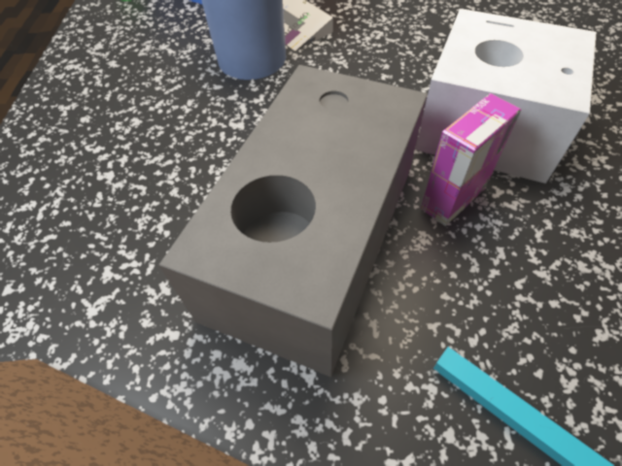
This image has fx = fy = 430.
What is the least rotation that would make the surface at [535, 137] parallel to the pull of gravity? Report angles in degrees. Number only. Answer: 0
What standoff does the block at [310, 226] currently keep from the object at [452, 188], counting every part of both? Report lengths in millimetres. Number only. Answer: 17
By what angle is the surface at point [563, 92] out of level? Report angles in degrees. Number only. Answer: 0
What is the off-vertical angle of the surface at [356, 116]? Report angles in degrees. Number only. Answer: 90
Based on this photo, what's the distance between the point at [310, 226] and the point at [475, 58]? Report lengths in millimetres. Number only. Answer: 190
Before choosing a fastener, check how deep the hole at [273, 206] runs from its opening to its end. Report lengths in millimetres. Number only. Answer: 34
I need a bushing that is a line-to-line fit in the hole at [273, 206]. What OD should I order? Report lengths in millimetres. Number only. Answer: 46
